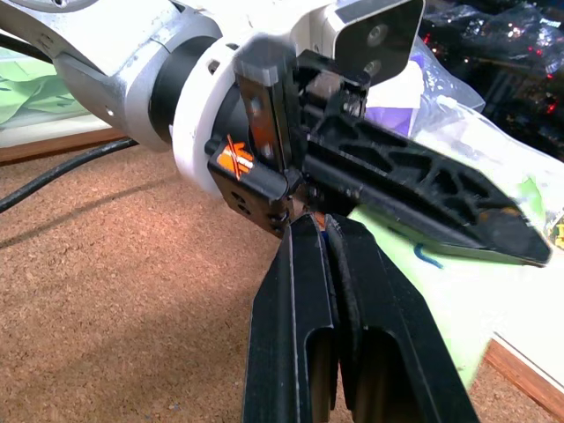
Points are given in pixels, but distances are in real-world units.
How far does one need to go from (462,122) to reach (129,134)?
426 millimetres

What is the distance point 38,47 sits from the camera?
0.134 metres

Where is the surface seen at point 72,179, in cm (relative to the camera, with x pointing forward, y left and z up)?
(23.3, 13.9, 2.2)

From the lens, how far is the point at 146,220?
220mm

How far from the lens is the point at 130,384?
148mm

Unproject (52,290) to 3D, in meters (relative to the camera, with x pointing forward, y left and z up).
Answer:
(0.171, 0.112, -0.040)

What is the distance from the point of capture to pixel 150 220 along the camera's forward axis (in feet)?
0.723

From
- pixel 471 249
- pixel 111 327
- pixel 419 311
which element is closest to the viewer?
pixel 419 311

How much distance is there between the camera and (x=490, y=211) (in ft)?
0.323

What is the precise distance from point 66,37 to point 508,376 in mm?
264

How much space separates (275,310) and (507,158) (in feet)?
1.515

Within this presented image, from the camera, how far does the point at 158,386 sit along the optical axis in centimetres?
14.9

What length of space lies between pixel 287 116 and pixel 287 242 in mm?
35

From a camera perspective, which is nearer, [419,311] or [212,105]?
[419,311]

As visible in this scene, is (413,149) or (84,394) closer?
(413,149)

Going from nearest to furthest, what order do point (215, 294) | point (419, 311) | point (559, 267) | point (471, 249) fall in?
point (419, 311) → point (471, 249) → point (215, 294) → point (559, 267)

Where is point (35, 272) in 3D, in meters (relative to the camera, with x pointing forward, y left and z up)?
(0.176, 0.124, -0.032)

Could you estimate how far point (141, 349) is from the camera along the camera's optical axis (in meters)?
0.160

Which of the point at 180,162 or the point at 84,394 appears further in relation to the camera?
the point at 84,394

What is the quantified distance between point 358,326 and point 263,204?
58mm

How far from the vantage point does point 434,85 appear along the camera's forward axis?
47.2 cm

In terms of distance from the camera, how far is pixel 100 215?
8.44 inches

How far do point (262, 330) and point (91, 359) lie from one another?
128mm
